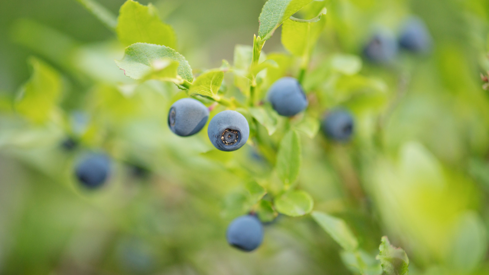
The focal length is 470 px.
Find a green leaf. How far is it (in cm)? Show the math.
Position in the image: (146, 57)
Opposite edges: (115, 60), (190, 65)
Span in pixels = sqrt((190 - 115)**2 + (65 - 60)**2) = 75 px
Real span ~ 1.5 cm
Depth = focal length * real span / span in pixels = 470 * 1.5 / 75 = 9.4 cm
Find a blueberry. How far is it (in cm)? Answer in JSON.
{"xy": [228, 130], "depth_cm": 9.4}
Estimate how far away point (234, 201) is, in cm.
11.6
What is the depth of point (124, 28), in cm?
10.4
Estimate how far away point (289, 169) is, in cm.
10.7
